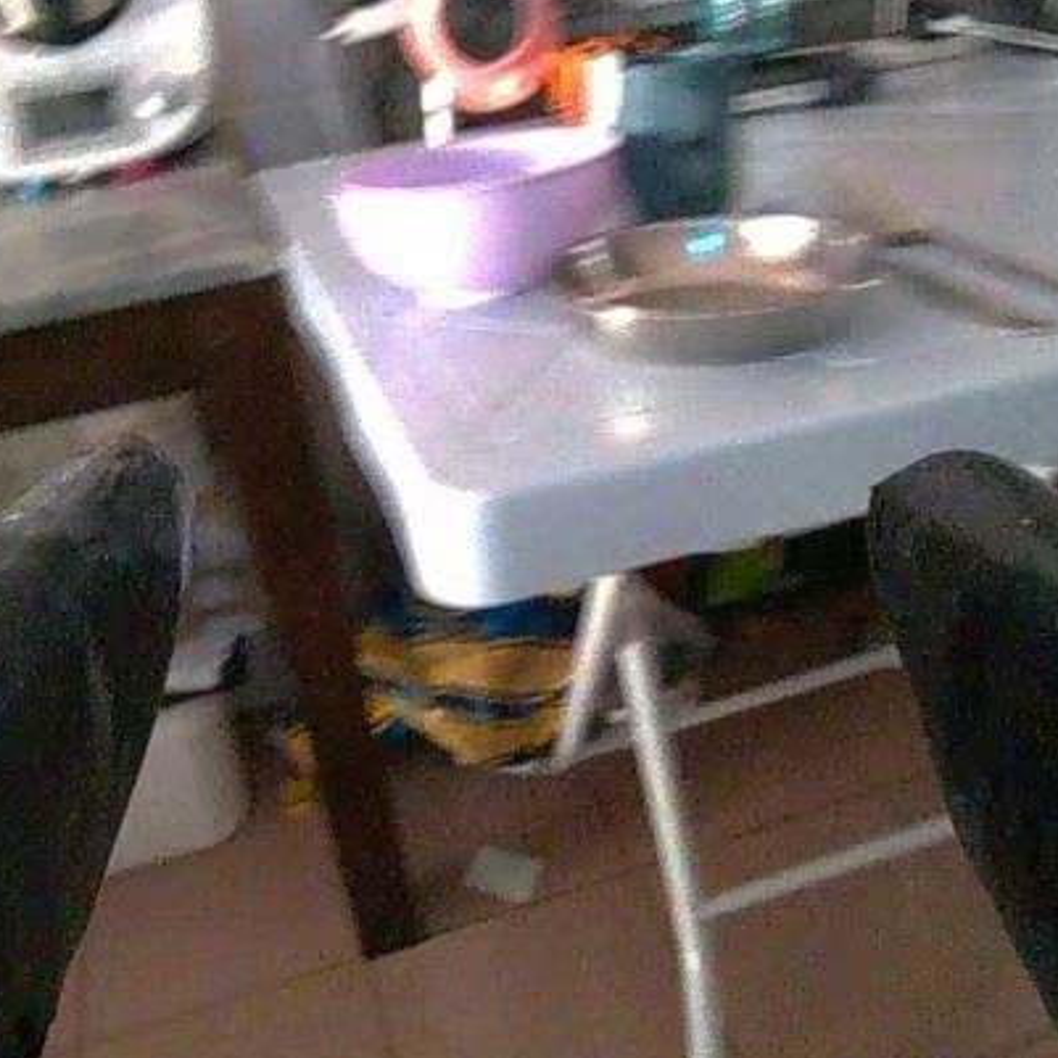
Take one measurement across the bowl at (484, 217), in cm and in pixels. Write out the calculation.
Actual size ≈ 13.5 cm
Opposite edges: (350, 240), (625, 194)
Apparent size = √((625 - 350)² + (240 - 194)²) = 279 px
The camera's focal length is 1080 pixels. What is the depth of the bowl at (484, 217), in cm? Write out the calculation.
Distance = focal length × actual size / apparent size = 1080 × 13.5 / 279 = 52.3 cm
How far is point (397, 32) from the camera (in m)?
1.08
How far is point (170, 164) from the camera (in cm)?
101.4
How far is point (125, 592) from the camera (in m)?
0.08
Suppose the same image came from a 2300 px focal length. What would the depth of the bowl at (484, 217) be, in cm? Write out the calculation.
Distance = focal length × actual size / apparent size = 2300 × 13.5 / 279 = 111.3 cm
